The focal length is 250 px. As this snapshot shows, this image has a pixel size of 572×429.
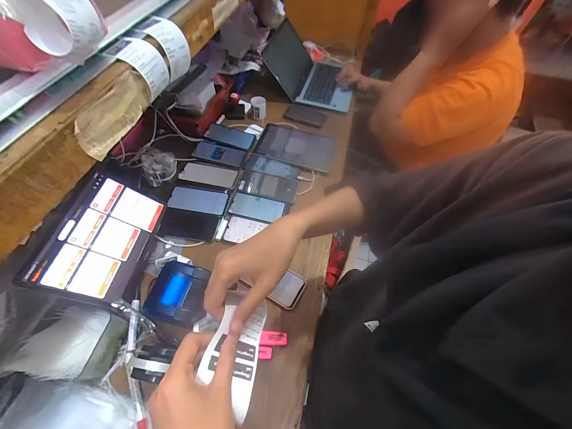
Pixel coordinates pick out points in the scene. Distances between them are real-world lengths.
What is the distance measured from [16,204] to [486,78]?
3.193ft

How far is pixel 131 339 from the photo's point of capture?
506 mm

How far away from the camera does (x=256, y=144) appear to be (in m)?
0.815

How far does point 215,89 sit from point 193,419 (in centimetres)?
86.4

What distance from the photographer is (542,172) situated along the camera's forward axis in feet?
0.646

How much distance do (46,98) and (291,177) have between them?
54.5cm

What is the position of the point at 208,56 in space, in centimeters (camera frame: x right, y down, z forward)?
(-26.6, -54.3, 87.6)

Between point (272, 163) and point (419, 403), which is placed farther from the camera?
point (272, 163)

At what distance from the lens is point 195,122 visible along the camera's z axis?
771 millimetres

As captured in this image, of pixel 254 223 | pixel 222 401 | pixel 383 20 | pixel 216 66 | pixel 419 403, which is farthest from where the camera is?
pixel 383 20

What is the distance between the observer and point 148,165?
712 mm

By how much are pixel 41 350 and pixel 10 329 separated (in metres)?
0.060

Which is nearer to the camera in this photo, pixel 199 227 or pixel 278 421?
pixel 278 421

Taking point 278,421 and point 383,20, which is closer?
point 278,421

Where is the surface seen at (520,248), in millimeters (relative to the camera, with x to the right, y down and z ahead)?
(165, 24, 179)

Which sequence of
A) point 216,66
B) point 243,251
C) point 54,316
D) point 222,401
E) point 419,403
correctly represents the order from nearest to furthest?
point 419,403 < point 222,401 < point 243,251 < point 54,316 < point 216,66

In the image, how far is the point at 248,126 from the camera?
0.885m

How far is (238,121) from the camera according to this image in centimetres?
89.6

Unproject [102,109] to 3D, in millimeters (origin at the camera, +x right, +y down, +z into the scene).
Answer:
(-232, -132, 321)

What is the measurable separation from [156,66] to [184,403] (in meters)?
0.433

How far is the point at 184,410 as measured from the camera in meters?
0.193

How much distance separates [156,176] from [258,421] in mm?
629

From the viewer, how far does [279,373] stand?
50.2 centimetres
